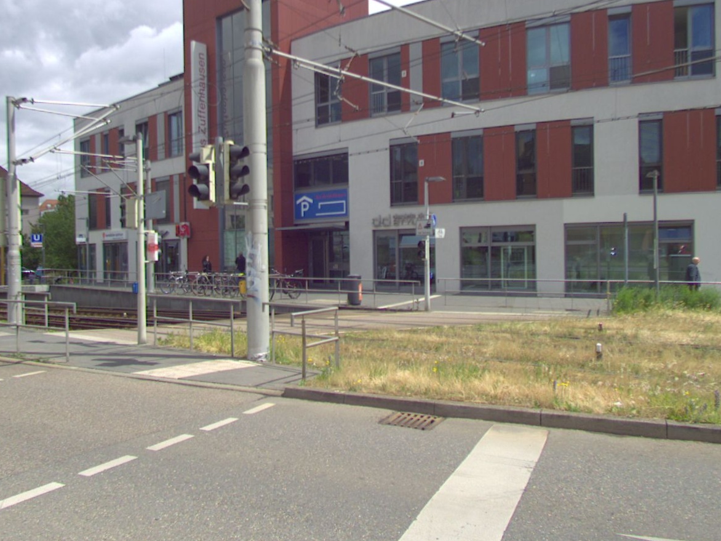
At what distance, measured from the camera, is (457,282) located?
26186 mm

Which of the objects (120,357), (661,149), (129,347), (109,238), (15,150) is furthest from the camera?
(109,238)

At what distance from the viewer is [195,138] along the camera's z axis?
32.2 metres

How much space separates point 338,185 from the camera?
2910 centimetres

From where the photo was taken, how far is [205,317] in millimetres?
22058

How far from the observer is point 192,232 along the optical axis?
112ft

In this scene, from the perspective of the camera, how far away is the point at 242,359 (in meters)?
10.1

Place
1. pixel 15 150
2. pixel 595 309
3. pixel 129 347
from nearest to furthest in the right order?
pixel 129 347, pixel 15 150, pixel 595 309

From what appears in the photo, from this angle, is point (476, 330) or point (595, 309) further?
point (595, 309)

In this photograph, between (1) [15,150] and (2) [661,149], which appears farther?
(2) [661,149]

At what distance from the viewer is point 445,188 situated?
2625cm

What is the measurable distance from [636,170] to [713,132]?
9.04 ft

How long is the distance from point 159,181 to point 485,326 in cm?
2868

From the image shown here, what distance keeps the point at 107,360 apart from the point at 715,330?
11972 mm

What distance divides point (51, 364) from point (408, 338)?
699cm

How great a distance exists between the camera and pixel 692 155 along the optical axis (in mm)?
23459

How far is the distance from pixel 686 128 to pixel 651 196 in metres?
2.62

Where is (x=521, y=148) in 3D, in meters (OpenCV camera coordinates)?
(6.34, -4.72, 25.11)

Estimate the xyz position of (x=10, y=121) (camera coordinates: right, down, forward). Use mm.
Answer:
(-9277, -3829, 15309)

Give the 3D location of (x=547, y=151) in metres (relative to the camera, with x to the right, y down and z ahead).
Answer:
(7.22, -4.53, 24.69)

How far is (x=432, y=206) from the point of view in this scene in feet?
87.1

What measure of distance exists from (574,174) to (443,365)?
17.2 m

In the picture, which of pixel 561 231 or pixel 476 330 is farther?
pixel 561 231
